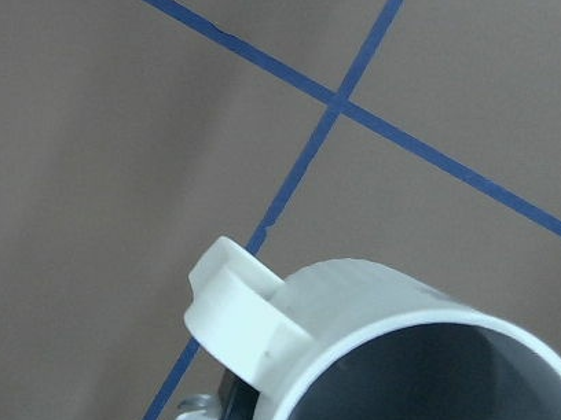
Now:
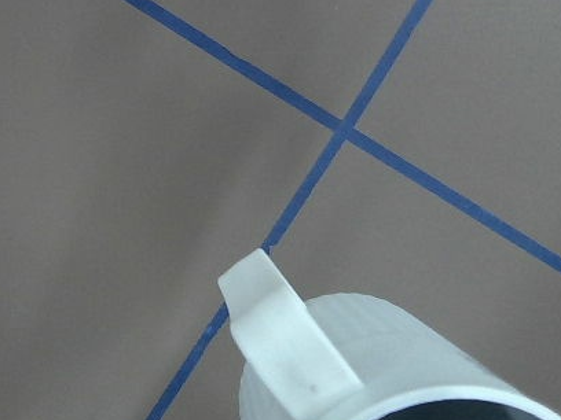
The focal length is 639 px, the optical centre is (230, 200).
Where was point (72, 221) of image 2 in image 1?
[60, 211]
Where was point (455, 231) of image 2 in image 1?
[458, 202]
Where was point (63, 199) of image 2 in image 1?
[50, 189]
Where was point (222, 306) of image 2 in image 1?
hidden
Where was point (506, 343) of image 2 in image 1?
[515, 316]
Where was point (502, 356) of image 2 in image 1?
hidden
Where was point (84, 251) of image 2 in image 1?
[74, 242]
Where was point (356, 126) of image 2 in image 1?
[350, 99]
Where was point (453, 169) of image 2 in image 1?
[452, 138]
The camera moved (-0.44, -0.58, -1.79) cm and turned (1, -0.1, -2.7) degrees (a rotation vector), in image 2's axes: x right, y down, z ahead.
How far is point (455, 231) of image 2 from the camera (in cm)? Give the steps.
Match in image 1: (458, 202)
Lens distortion: small
Without the rotation = (458, 202) rotated by (-1, 0.1, 2.7) degrees = (459, 224)
Parallax in y = 224 − 231 = -7 px, too small to triangulate
Depth by eye ≈ 48.1 cm
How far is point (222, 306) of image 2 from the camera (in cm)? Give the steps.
Match in image 1: hidden, so can't triangulate
Depth by eye ≈ 49.4 cm
